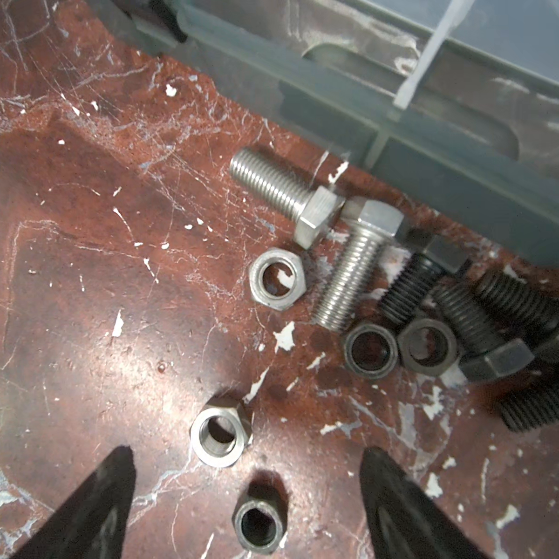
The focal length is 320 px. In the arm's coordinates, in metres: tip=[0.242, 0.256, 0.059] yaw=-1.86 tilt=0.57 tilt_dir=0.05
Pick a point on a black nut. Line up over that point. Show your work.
Black nut: at (258, 523)
Spot straight below the gripper: (263, 407)
Gap right in the image ≈ -0.001 m
Gap up in the image ≈ -0.044 m
Image right, in the arm's axes = (cos(yaw), sin(yaw)) = (cos(-1.86), sin(-1.86)) = (-0.285, -0.958)
Image up, in the arm's axes = (-sin(yaw), cos(yaw)) = (0.958, -0.285)
Move = gap right * image right + gap up * image up = -0.001 * (-0.285, -0.958) + (-0.044) * (0.958, -0.285) = (-0.042, 0.013) m
Goal = tip + move = (0.242, 0.256) + (-0.042, 0.013) = (0.200, 0.269) m
Distance to move = sqrt((-0.042)^2 + 0.013^2) = 0.044 m
Lined up before moving (within 0.02 m)? 0.044 >= 0.02, so no
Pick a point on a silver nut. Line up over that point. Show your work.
Silver nut: at (221, 436)
Spot straight below the gripper: (263, 407)
Gap right in the image ≈ -0.019 m
Gap up in the image ≈ -0.013 m
Image right, in the arm's axes = (cos(yaw), sin(yaw)) = (cos(-1.86), sin(-1.86)) = (-0.285, -0.958)
Image up, in the arm's axes = (-sin(yaw), cos(yaw)) = (0.958, -0.285)
Move = gap right * image right + gap up * image up = -0.019 * (-0.285, -0.958) + (-0.013) * (0.958, -0.285) = (-0.007, 0.022) m
Goal = tip + move = (0.242, 0.256) + (-0.007, 0.022) = (0.235, 0.278) m
Distance to move = sqrt((-0.007)^2 + 0.022^2) = 0.023 m
Lined up before moving (within 0.02 m)? 0.023 >= 0.02, so no
